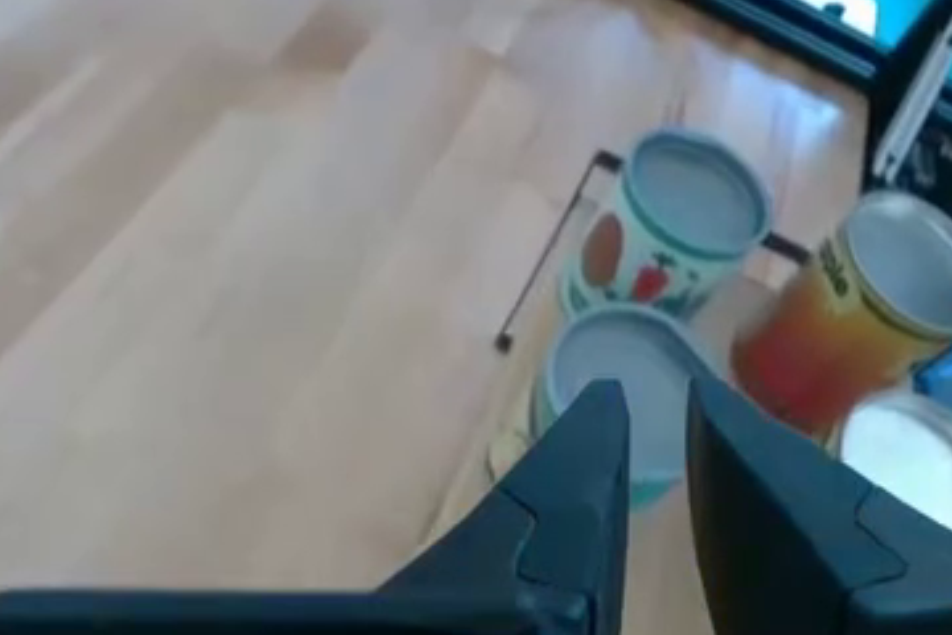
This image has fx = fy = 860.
Ignoring sideways offset, the orange-patterned can located at (889, 295) is ahead of the fingertips along the gripper's pointing direction by 206 millimetres.
The lateral offset of the orange-patterned can located at (889, 295) from the gripper fingertips is 113 millimetres right.
